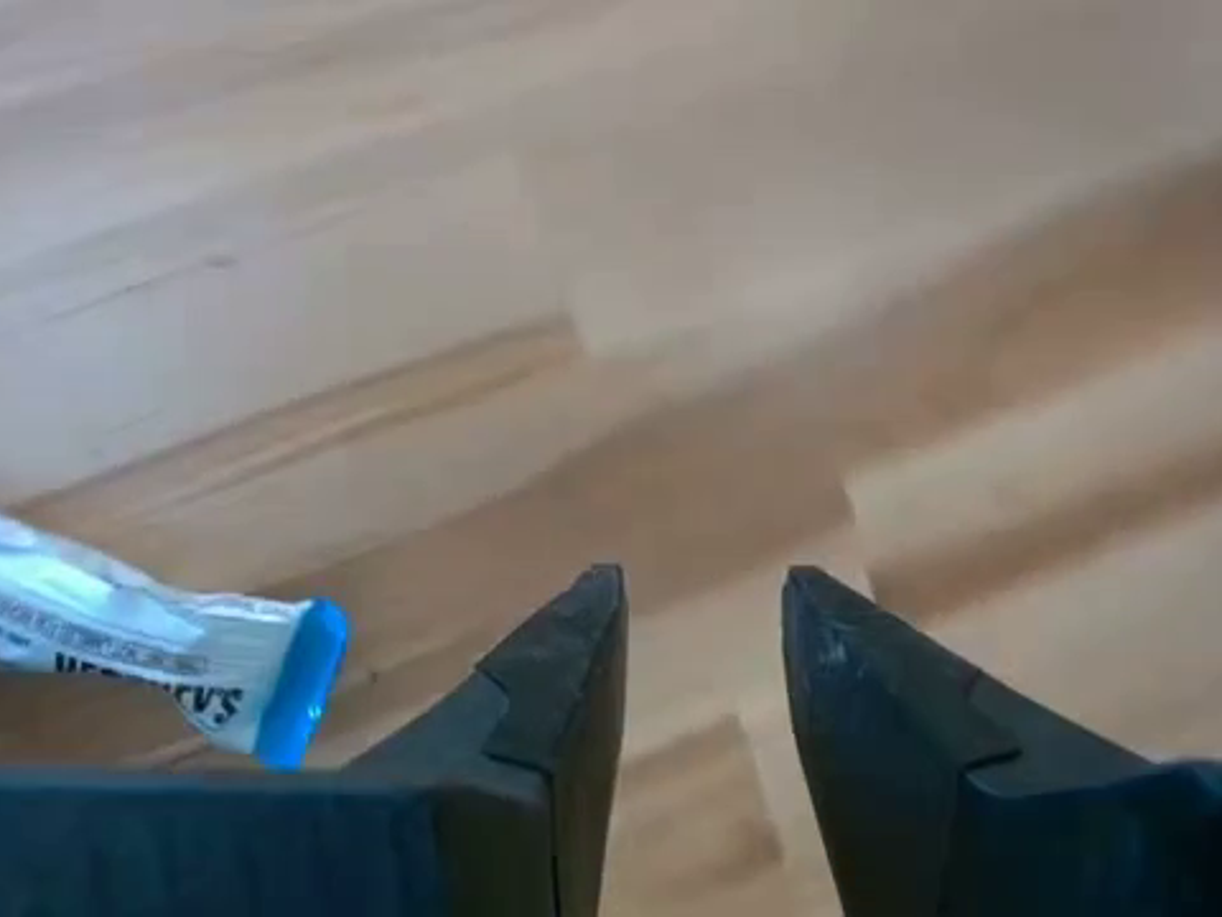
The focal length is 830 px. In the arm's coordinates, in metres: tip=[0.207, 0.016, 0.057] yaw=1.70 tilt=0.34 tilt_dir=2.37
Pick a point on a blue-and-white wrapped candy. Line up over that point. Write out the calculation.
Blue-and-white wrapped candy: pixel (70, 627)
Going straight down, the gripper lands at: (596, 509)
Error right in the image ≈ -0.094 m
Error up in the image ≈ -0.012 m
Image right, in the arm's axes = (cos(yaw), sin(yaw)) = (cos(1.70), sin(1.70)) = (-0.129, 0.992)
Image up, in the arm's axes = (-sin(yaw), cos(yaw)) = (-0.992, -0.129)
Move = error right × image right + error up × image up = -0.094 × (-0.129, 0.992) + (-0.012) × (-0.992, -0.129) = (0.024, -0.092) m
New position = tip + move = (0.207, 0.016) + (0.024, -0.092) = (0.231, -0.076) m
Length of the move = √(0.024² + (-0.092)²) = 0.095 m
Lined up before moving (within 0.02 m)? 0.095 ≥ 0.02, so no
